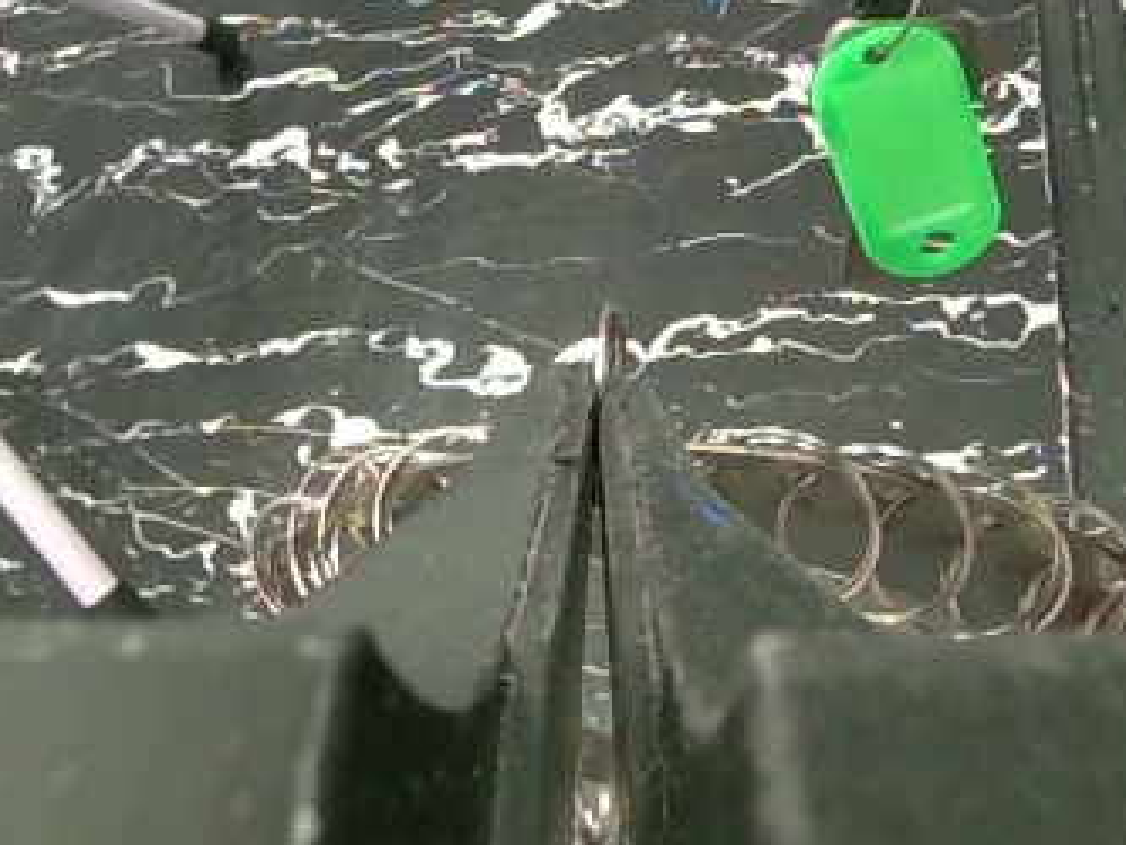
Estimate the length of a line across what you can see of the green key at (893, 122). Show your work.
Real size: about 2.4 cm
Edge pixels: (822, 149), (980, 90)
Apparent size = sqrt((980 - 822)^2 + (149 - 90)^2) = 169 px
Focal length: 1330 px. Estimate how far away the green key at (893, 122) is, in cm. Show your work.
Distance = focal length * real size / apparent size = 1330 * 2.4 / 169 = 18.9 cm
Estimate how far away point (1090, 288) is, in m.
0.462
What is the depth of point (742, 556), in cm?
9.1
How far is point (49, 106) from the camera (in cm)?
71.2
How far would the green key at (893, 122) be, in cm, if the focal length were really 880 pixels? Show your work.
Distance = focal length * real size / apparent size = 880 * 2.4 / 169 = 12.5 cm
